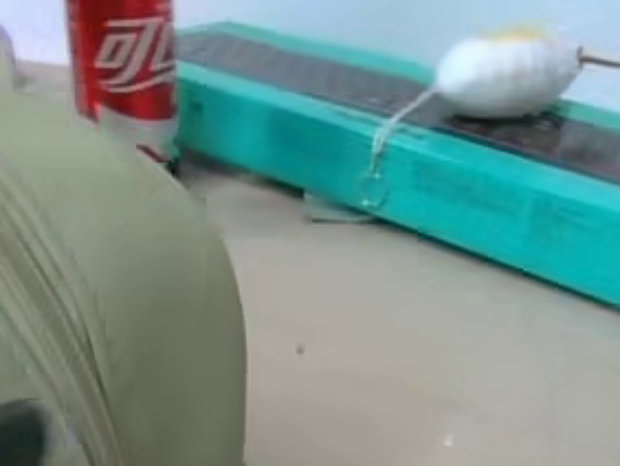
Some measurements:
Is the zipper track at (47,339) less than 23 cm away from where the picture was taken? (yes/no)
Yes.

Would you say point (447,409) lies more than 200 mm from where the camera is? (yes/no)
Yes.

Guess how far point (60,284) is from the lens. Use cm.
Somewhere near 14.0 cm.

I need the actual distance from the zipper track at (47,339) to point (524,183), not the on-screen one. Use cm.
33.0 cm

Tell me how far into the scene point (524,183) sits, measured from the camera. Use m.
Depth: 0.430 m.

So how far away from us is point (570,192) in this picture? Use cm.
About 42.0 cm.

